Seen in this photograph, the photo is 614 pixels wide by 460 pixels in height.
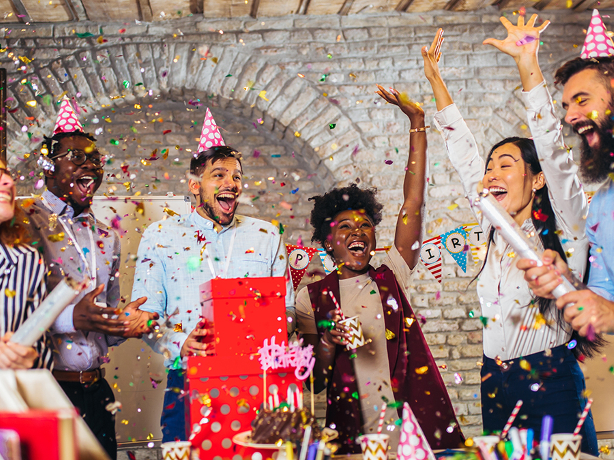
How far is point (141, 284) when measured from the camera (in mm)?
2271

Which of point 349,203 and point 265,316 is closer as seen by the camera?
point 265,316

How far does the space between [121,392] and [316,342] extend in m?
1.10

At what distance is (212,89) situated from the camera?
3.74 meters

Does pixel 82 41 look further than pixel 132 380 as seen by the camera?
Yes

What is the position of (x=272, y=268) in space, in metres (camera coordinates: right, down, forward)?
(-0.15, 0.16, 2.41)

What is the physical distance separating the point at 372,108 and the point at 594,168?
2148 mm

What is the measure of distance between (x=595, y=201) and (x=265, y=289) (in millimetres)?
1083

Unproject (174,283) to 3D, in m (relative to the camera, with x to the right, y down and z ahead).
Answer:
(-0.53, 0.22, 2.28)

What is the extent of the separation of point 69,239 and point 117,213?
0.80 meters

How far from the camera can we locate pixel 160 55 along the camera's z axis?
12.1 feet

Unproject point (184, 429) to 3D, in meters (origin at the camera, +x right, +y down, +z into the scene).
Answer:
(-0.47, 0.76, 2.17)

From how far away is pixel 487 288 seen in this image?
2135 millimetres

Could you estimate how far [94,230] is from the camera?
90.9 inches

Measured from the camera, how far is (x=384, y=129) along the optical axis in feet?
12.6

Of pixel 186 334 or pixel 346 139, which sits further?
pixel 346 139

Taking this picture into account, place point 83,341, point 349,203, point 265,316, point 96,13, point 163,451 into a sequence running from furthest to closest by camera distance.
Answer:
point 96,13 → point 349,203 → point 83,341 → point 265,316 → point 163,451

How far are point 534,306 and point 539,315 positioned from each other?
3 cm

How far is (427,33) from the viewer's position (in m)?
3.87

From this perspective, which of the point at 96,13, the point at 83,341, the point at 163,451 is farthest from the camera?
the point at 96,13

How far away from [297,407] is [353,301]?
892 mm

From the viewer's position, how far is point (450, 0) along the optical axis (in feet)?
12.3

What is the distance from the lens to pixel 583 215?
2.11 m
